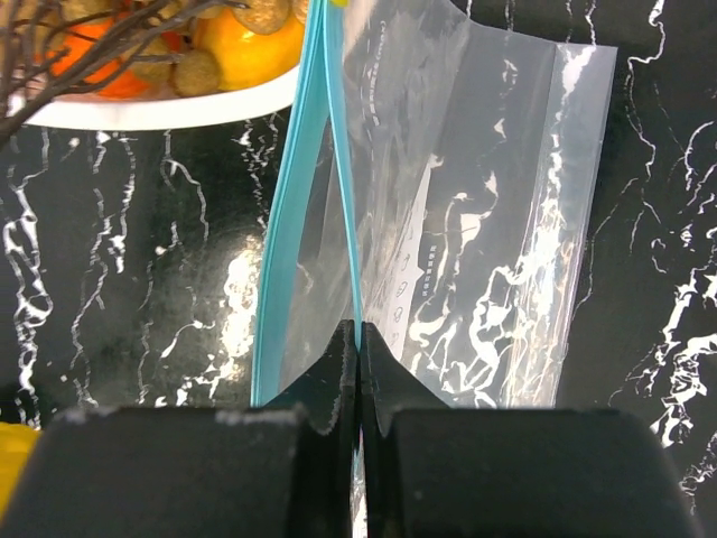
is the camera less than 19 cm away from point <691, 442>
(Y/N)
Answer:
N
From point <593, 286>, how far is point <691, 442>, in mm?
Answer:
They're about 134 mm apart.
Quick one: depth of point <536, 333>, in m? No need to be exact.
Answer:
Somewhere near 0.29 m.
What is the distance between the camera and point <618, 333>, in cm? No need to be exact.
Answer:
29 cm from the camera.
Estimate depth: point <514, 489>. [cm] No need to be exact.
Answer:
The camera is 3 cm from point <514, 489>.
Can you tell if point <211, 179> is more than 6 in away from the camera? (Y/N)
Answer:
Y
